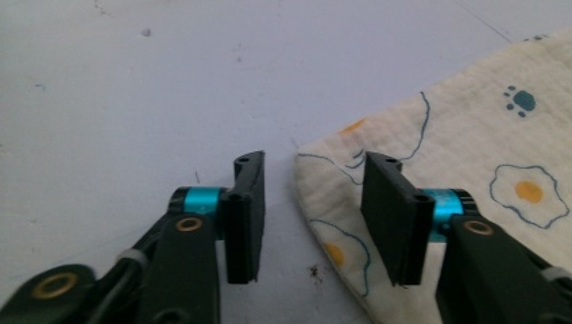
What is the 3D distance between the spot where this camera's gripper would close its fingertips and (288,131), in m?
0.029

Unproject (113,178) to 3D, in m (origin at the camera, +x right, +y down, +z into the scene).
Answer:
(-0.069, 0.007, 0.117)

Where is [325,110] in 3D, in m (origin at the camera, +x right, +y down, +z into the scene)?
(0.019, -0.025, 0.138)

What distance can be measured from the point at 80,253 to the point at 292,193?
0.078 m

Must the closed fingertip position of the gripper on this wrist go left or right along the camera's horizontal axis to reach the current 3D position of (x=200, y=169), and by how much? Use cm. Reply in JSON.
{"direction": "left", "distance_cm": 4.5}

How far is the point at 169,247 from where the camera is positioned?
0.060m

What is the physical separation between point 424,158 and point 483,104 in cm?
4.9

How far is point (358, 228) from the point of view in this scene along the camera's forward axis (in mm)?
108

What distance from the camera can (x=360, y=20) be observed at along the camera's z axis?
0.581 feet

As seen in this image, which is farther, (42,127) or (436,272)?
(42,127)

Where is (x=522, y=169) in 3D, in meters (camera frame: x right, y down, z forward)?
(0.100, 0.003, 0.123)

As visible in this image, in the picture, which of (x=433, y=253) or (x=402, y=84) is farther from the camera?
(x=402, y=84)

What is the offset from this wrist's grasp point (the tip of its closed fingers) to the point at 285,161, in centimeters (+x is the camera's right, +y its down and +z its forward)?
(-1.0, -0.8, 0.9)

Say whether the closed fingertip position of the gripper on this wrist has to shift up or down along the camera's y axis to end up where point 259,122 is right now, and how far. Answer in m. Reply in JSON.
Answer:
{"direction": "up", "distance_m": 0.026}

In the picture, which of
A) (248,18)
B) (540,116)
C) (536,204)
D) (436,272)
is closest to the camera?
(436,272)

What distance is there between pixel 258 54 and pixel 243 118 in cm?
4.5

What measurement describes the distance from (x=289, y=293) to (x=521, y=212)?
0.312ft

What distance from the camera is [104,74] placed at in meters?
0.148

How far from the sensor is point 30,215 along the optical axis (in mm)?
108

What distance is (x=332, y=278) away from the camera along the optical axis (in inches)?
3.89

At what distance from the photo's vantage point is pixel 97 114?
0.134m

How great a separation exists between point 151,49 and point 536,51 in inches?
8.49

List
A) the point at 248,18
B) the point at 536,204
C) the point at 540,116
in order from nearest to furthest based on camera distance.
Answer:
the point at 536,204
the point at 540,116
the point at 248,18

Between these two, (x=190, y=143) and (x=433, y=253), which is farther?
(x=190, y=143)

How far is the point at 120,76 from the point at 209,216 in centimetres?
11.3

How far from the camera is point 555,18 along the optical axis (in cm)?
18.3

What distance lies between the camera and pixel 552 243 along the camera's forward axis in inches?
4.19
